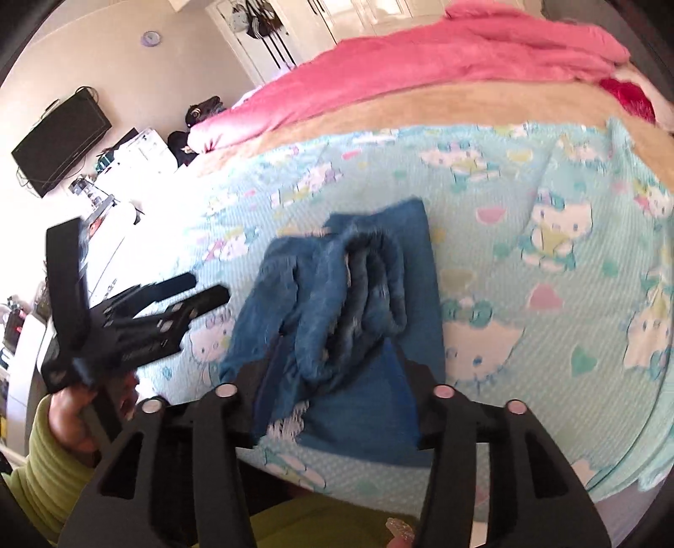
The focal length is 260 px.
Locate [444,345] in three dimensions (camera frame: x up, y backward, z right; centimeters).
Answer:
(-5.2, -18.1, 8.4)

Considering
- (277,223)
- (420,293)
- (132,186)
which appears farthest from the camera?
(132,186)

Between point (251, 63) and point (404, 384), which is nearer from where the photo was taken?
point (404, 384)

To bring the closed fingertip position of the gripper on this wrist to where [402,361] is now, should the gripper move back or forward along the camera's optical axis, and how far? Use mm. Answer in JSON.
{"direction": "back", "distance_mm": 37}

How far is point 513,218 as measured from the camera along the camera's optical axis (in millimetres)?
226

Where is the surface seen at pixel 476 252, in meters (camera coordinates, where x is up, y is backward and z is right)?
(0.024, -0.223, 0.137)

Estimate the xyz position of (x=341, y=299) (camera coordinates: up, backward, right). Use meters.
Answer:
(-0.015, -0.177, 0.005)

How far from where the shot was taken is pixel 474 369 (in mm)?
160

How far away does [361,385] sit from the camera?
7.33 inches

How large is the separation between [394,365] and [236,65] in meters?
3.805

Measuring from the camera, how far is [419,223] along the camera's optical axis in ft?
0.769

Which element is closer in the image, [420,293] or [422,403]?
[422,403]

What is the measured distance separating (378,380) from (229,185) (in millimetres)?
566

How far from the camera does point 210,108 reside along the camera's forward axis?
1.861 m

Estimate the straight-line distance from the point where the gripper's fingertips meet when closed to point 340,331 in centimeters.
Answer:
4.4

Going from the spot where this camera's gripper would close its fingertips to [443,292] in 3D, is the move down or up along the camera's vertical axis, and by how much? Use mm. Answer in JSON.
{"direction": "up", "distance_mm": 23}

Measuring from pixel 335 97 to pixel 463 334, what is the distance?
28.42 inches

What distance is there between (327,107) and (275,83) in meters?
0.349

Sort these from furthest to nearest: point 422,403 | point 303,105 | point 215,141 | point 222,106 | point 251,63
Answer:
point 251,63 → point 222,106 → point 215,141 → point 303,105 → point 422,403

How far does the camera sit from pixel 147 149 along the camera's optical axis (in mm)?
1285

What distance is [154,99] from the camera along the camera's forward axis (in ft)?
4.871

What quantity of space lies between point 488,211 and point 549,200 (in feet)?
0.275

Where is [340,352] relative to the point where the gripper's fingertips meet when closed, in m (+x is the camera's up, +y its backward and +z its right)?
(-0.014, -0.041, 0.003)

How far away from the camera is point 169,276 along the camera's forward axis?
0.438 meters

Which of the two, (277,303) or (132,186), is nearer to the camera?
(277,303)

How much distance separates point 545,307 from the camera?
0.527ft

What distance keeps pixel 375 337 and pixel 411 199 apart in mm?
150
